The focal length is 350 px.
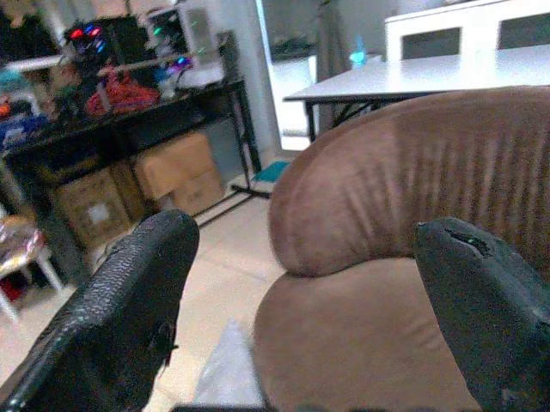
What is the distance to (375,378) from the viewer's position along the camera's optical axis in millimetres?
564

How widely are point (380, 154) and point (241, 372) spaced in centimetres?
56.3

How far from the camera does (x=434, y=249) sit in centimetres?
9.2

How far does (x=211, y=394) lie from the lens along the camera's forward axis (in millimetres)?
673

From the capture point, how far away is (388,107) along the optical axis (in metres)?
0.88

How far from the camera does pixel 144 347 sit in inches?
2.73

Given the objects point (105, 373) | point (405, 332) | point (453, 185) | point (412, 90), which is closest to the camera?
point (105, 373)

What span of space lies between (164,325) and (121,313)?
0.02 m

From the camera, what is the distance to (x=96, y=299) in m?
0.06

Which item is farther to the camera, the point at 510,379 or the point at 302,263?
the point at 302,263

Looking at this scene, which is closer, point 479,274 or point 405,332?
point 479,274

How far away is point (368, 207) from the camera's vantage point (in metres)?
0.84

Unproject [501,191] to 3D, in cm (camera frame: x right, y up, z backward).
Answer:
(45.2, 2.9, -70.3)

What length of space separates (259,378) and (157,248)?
0.68 m

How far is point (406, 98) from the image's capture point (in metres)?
0.96

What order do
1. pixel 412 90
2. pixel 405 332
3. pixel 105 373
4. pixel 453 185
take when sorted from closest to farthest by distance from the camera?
pixel 105 373 < pixel 405 332 < pixel 453 185 < pixel 412 90

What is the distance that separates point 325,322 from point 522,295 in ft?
2.18

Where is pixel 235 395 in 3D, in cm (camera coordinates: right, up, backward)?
(-7.8, -35.0, -64.3)

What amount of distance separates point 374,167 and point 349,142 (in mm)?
86

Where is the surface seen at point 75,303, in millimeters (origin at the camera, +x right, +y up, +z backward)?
(-35, -17, -60)

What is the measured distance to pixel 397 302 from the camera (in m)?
0.71

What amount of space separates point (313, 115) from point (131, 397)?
1.19 metres

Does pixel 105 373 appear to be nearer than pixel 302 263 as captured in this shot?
Yes
